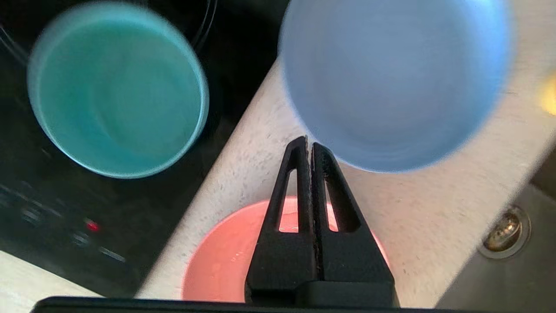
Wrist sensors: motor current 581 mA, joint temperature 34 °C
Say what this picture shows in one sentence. A black gripper is held above a kitchen counter with several colourful round dishes in view.
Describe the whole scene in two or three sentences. A black two-fingered gripper points over a light speckled countertop, with a blue round dish ahead of it and a pink one partly hidden beneath it. On the left, a teal round container sits on a black stovetop with a small red light. Part of a metal sink with a drain is visible on the right.
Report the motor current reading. The motor current is 581 mA.
Is the surface at x=111, y=129 further back in the scene than the surface at x=357, y=105? No
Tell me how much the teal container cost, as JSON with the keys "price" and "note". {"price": null, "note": "The price can't be told from the photo."}
